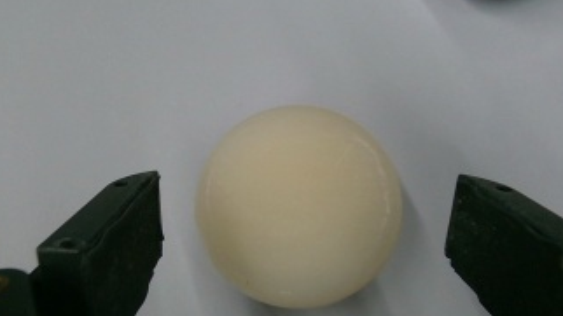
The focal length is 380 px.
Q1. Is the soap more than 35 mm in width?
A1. yes

